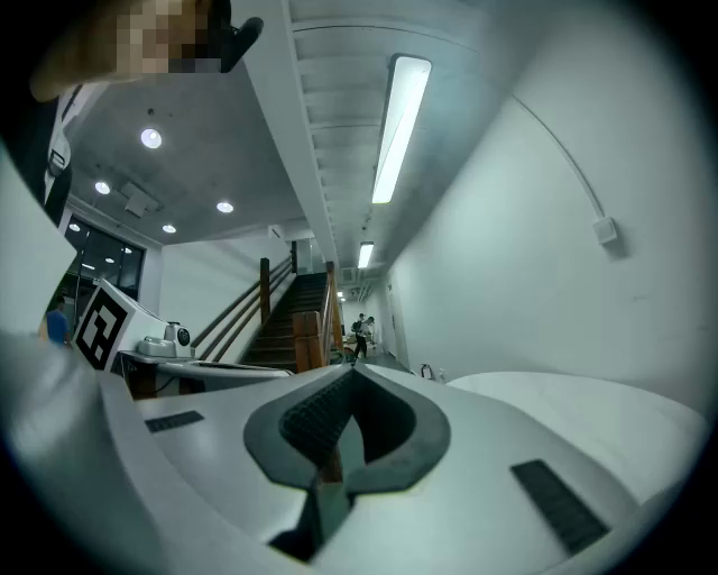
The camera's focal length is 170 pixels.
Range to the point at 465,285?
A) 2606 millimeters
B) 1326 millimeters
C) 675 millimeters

B)

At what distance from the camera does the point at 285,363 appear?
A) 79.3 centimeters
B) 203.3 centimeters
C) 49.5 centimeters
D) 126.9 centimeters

B)

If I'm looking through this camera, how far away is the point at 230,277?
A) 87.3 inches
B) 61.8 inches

A)

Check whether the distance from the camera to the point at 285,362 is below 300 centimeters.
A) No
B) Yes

B)

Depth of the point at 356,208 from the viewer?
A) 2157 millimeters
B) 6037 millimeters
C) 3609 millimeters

A)

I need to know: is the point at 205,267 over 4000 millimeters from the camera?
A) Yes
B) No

B)

